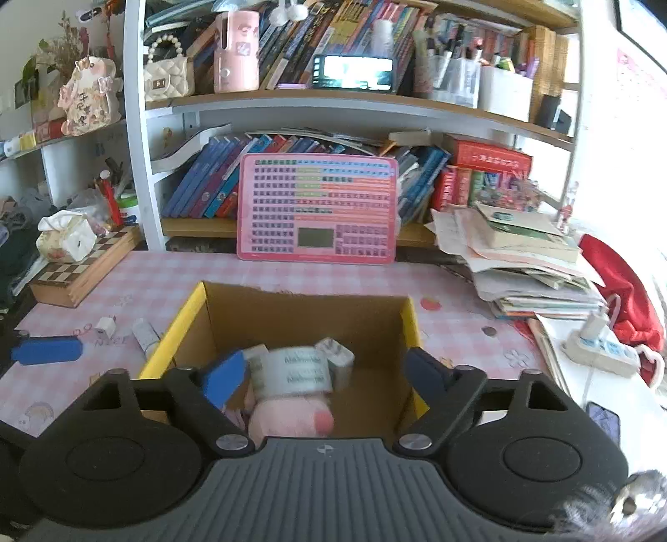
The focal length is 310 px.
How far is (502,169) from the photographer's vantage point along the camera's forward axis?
62.5 centimetres

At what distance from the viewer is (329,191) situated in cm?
60.1

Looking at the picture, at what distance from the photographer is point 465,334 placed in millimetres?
453

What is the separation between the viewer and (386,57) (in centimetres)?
45.9

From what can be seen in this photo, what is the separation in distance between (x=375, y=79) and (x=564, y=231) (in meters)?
0.54

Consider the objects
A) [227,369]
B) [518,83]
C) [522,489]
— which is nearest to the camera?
[522,489]

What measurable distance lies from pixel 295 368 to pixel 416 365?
185mm

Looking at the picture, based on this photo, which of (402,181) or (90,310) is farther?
(402,181)

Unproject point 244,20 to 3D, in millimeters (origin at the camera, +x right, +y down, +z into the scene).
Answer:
(-139, -458, 397)

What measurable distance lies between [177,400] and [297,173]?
57.7 cm

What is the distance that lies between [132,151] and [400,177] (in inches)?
22.78

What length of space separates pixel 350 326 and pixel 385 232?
0.31 meters

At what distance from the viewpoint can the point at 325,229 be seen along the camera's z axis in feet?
2.01

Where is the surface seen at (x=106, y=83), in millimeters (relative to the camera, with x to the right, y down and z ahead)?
(-466, -418, 446)

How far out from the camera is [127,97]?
1.509 feet

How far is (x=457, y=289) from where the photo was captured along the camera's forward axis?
562 millimetres

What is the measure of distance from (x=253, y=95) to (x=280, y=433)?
21.51 inches

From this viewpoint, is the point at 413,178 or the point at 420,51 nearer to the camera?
the point at 420,51

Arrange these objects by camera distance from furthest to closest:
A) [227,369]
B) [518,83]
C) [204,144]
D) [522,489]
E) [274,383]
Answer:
1. [204,144]
2. [518,83]
3. [274,383]
4. [227,369]
5. [522,489]

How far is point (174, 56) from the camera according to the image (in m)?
0.46

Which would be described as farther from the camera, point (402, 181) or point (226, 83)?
point (402, 181)

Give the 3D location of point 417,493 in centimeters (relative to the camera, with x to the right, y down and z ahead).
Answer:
(1.6, 3.7, 4.2)

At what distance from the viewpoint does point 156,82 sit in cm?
46.6
